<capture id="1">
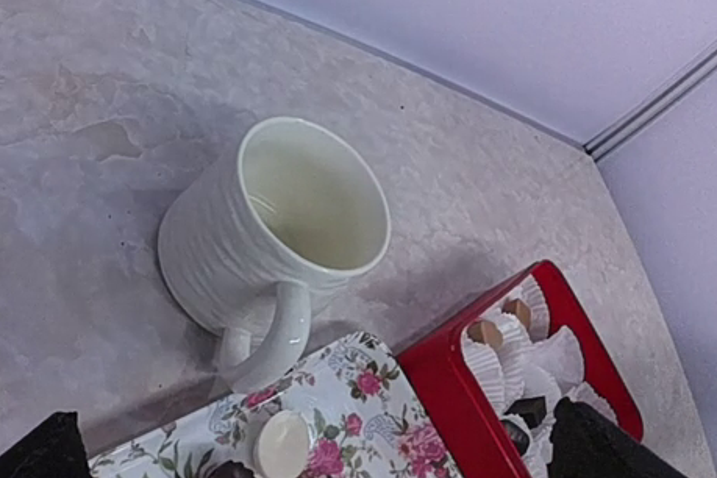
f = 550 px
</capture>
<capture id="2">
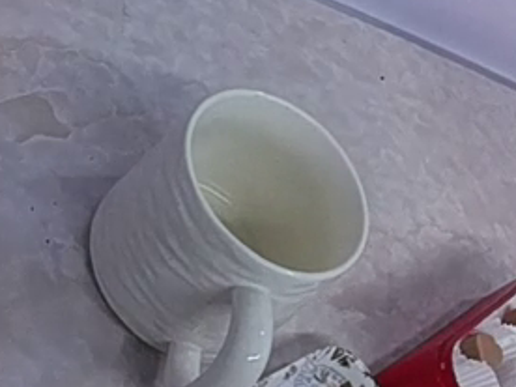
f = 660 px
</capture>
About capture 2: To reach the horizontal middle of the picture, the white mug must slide right.
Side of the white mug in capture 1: left.
